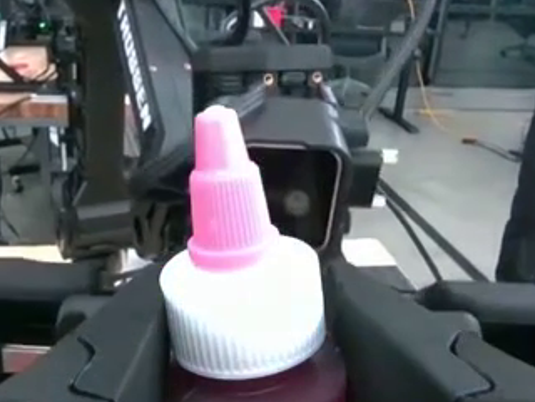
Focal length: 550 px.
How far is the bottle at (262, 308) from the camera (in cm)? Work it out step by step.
True size ≈ 2.4 cm
Edge pixels: (170, 324), (322, 299)
Size in pixels = √((322 − 170)² + (324 − 299)²) = 154 px
Depth = focal length × true size / size in pixels = 550 × 2.4 / 154 = 8.6 cm
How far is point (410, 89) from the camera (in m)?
5.042
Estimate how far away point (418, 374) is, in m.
0.068
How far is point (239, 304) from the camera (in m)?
0.082
